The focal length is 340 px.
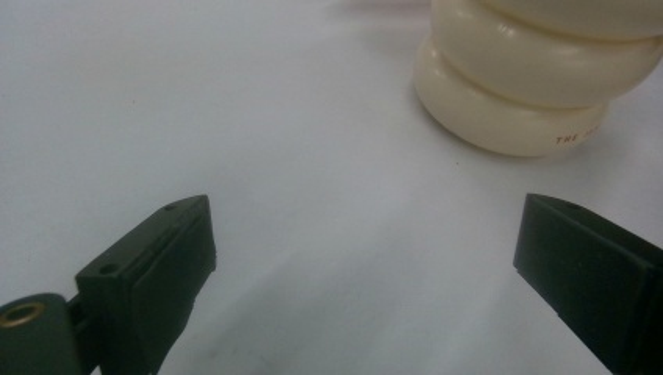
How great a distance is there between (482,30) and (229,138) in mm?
125

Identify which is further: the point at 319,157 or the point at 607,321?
the point at 319,157

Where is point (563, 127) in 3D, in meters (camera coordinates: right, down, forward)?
(0.106, -0.028, 0.155)

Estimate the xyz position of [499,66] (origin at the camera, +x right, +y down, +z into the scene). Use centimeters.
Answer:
(7.0, -5.1, 14.0)

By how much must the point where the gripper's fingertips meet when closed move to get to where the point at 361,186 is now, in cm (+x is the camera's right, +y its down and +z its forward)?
(0.5, -0.8, 4.7)

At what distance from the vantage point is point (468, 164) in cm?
17.5

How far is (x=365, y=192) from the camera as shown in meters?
0.16

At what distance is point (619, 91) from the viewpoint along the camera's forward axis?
140mm

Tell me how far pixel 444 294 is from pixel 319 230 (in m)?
0.06

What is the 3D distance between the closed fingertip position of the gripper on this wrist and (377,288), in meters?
0.04

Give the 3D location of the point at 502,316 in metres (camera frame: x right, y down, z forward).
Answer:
(0.066, 0.050, 0.130)

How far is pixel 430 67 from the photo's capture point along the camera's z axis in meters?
0.17

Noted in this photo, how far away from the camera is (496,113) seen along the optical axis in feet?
0.51

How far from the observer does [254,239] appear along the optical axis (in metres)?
0.14

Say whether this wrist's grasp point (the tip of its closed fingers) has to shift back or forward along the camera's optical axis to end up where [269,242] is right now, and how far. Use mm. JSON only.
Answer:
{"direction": "forward", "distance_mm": 26}

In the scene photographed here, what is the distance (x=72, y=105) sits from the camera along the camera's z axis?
0.578 ft

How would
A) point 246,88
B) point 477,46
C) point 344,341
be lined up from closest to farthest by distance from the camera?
point 344,341, point 477,46, point 246,88

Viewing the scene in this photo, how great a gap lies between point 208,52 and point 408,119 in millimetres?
132

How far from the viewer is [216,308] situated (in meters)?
0.12

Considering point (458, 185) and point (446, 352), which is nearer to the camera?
point (446, 352)

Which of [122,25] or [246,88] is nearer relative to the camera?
[246,88]

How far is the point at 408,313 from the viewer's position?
0.13 m

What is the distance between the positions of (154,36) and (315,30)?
0.348 ft

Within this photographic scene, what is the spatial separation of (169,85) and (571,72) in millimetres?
195

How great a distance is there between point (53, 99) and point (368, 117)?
16.8 centimetres

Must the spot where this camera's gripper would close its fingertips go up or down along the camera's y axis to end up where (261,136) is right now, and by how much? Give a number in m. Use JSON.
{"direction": "up", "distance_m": 0.034}

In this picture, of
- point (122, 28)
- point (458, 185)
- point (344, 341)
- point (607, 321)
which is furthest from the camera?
point (122, 28)
